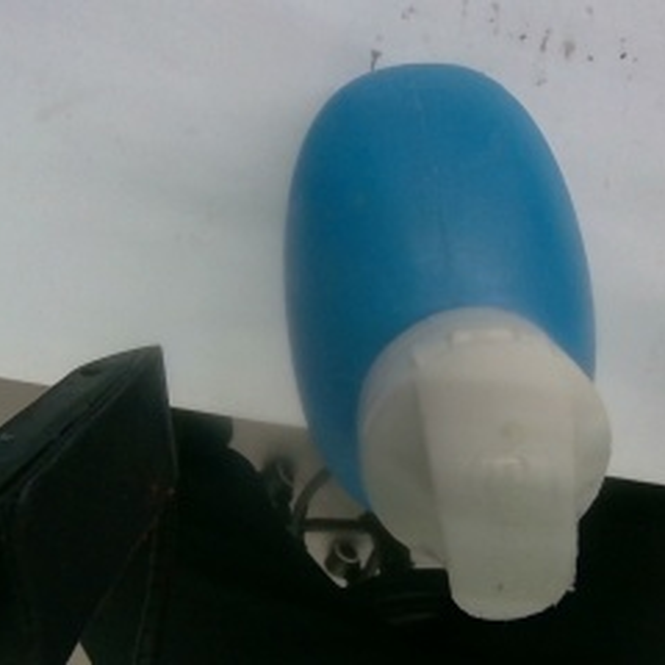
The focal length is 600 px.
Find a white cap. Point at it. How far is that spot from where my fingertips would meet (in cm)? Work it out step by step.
Where the fingertips would meet: pixel (433, 373), depth ≈ 11.4 cm
White cap: pixel (486, 441), depth ≈ 6.6 cm
Forward = object depth − fingertip depth = 6.6 − 11.4 = -4.8 cm
Right of the fingertips ≈ 0.2 cm
Down from the fingertips ≈ 0.4 cm
Distance = √(forward² + right² + down²) = √((-4.8)² + 0.2² + 0.4²) = 4.8 cm
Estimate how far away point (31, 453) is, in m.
0.066
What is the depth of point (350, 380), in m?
0.085
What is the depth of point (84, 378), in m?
0.084
